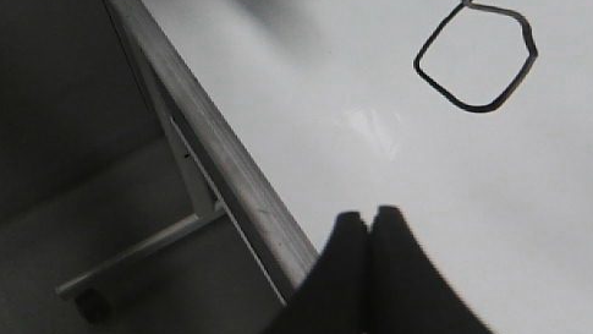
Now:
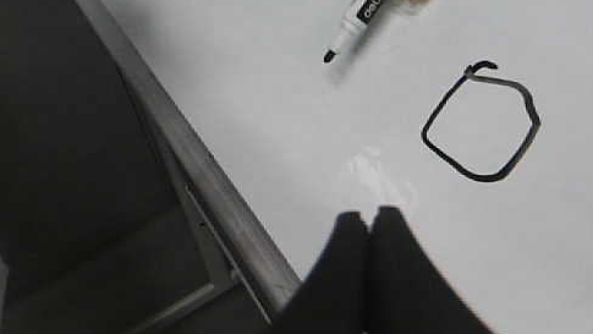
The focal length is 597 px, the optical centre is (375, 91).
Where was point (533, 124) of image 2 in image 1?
[530, 55]
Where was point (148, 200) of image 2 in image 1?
[132, 131]
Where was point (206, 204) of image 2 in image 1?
[189, 129]
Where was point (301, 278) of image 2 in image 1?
[285, 204]
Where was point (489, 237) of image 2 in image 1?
[479, 168]
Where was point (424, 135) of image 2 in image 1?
[417, 64]
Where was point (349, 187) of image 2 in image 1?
[338, 120]
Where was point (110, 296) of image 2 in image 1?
[94, 224]
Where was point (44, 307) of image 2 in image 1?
[28, 232]
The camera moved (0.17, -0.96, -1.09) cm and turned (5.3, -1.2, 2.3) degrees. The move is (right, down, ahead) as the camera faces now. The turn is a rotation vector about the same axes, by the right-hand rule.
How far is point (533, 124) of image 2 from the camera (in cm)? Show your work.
Match in image 1: (530, 55)
Lens distortion: small
With the camera's turn undone = (530, 55) rotated by (-5.3, 1.2, -2.3) degrees = (543, 104)
Parallax in y = 104 - 124 = -20 px
Pixels from centre = 104 - 91 = 13 px
Depth = (focal length * move down - pixels from centre * move ahead) / parallax = (597 * (-0.96) - 13 * (-1.09)) / (-20) = (-573.12 - (-14.17)) / (-20) = -558.95 / (-20) = 27.9 cm
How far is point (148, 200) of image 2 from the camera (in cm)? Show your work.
Match in image 1: (132, 131)
Lens distortion: small
With the camera's turn undone = (132, 131) rotated by (-5.3, 1.2, -2.3) degrees = (147, 196)
Parallax in y = 196 - 200 = -4 px, too small to triangulate
Depth ≈ 137.3 cm
